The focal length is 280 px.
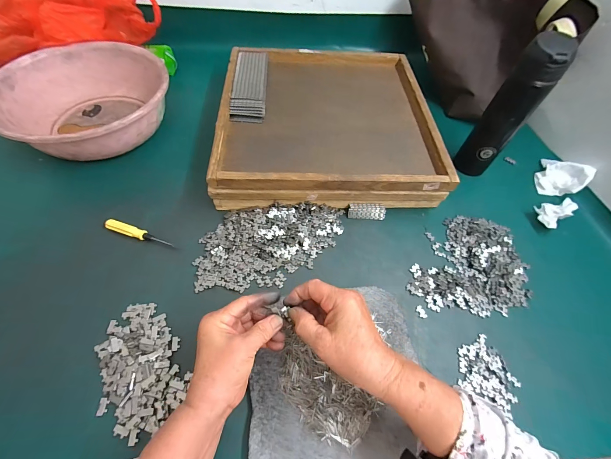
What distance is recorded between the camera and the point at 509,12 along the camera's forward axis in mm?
584

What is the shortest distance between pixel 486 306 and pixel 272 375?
322 mm

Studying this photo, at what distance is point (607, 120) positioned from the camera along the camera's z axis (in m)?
0.53

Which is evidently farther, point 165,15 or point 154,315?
point 165,15

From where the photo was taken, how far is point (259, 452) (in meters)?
0.30

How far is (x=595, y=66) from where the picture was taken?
53.1 centimetres

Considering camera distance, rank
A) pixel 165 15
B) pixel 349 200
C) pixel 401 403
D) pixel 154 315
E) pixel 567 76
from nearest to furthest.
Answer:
pixel 401 403, pixel 154 315, pixel 349 200, pixel 567 76, pixel 165 15

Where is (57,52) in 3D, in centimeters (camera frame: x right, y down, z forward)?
(-50.6, -36.0, 56.9)

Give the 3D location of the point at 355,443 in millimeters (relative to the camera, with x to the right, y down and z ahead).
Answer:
(56, 239, 312)

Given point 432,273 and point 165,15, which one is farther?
point 165,15

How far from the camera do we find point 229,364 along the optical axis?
26.5 cm

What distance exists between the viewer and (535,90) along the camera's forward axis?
42.6 cm

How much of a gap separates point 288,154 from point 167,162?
0.24 m

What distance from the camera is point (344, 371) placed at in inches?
10.21

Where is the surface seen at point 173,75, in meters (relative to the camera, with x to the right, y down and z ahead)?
(-0.332, -0.387, 0.703)

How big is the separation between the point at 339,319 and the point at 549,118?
0.71 m

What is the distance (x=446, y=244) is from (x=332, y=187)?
216 mm

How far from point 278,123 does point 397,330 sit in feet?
1.34

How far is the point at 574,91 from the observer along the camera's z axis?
0.57 metres

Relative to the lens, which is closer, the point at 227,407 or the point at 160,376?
the point at 227,407

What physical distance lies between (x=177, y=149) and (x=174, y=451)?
1.622ft

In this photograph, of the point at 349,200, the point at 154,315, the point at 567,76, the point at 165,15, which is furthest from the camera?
the point at 165,15

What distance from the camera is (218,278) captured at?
0.41m
